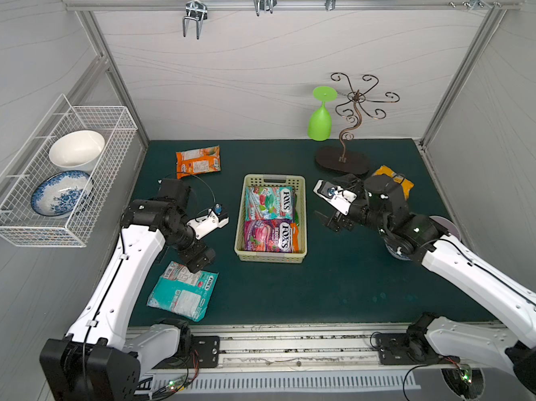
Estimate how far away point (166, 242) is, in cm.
53.2
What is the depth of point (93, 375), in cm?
37.0
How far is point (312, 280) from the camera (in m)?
0.86
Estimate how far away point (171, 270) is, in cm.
86.5
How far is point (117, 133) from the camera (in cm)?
72.8
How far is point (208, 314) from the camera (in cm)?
80.6
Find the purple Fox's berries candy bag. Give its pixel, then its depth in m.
(271, 235), 0.907 m
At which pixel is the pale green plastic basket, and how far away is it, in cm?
(271, 217), 94.1 cm
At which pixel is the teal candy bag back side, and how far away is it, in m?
(185, 290), 0.831 m
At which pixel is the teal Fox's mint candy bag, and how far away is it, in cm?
(263, 203), 96.9 cm
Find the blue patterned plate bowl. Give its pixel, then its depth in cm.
(60, 193), 66.4 cm
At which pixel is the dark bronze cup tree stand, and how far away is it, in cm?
(340, 161), 117.4 cm
